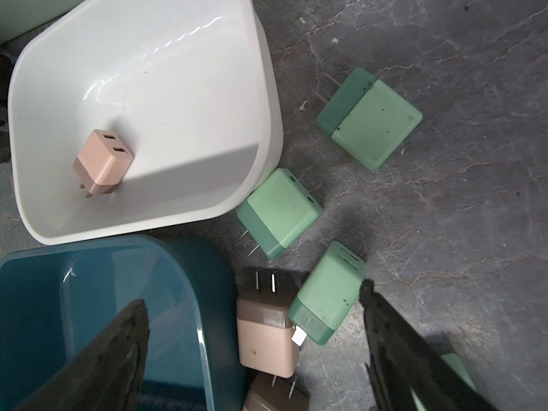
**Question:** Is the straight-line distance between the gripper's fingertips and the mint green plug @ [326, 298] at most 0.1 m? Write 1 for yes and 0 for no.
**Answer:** 1

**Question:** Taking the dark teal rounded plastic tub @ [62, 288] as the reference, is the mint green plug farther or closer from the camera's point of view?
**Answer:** closer

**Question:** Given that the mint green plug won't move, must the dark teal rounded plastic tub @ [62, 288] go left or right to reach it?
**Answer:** right

